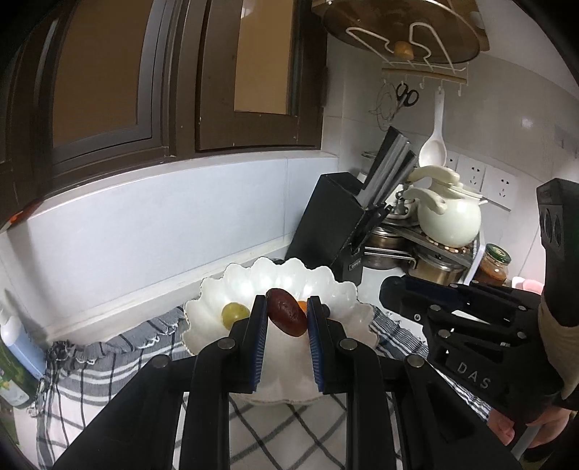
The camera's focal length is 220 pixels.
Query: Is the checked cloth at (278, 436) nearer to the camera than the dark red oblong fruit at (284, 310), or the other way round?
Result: The dark red oblong fruit.
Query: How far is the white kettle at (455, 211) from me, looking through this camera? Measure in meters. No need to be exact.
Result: 0.34 m.
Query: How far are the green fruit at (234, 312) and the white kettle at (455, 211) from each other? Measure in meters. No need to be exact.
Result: 0.44 m.
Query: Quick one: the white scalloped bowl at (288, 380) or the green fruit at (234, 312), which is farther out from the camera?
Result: The green fruit.
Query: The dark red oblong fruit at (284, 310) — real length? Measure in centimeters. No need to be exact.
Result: 3 cm.
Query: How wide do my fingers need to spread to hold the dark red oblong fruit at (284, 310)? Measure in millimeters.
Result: 18 mm.
